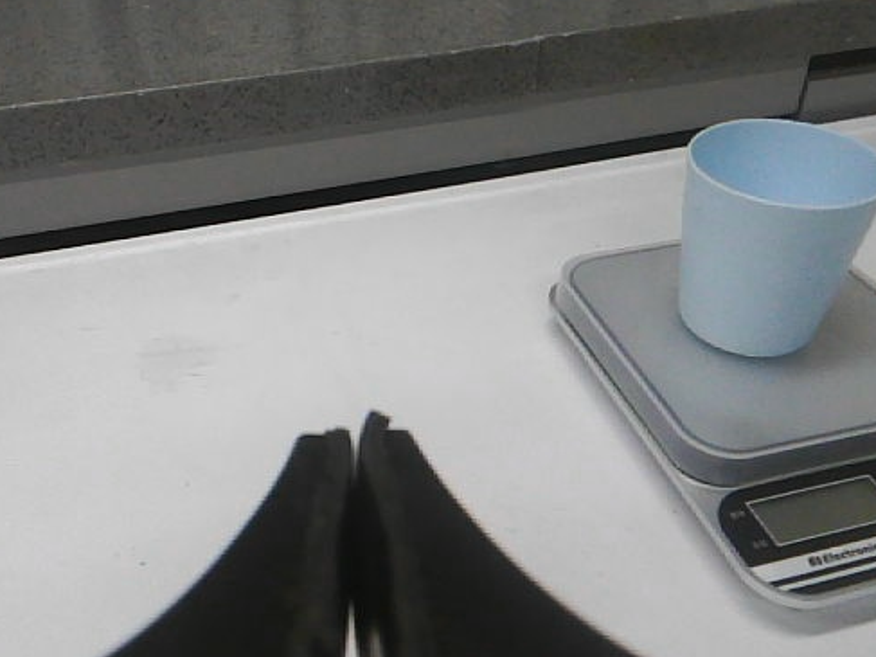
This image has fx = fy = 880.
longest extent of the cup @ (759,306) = 102 mm
